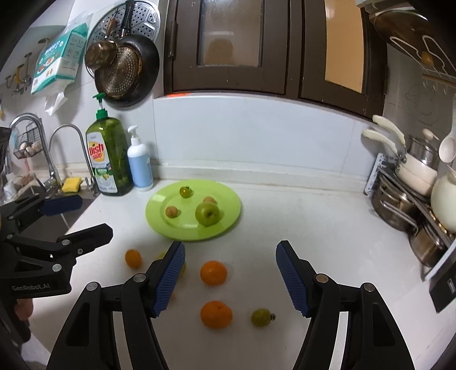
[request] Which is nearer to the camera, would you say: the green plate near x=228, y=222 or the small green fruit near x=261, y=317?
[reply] The small green fruit
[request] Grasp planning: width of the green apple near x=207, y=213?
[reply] 5.1 centimetres
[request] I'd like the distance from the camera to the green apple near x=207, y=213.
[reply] 34.0 centimetres
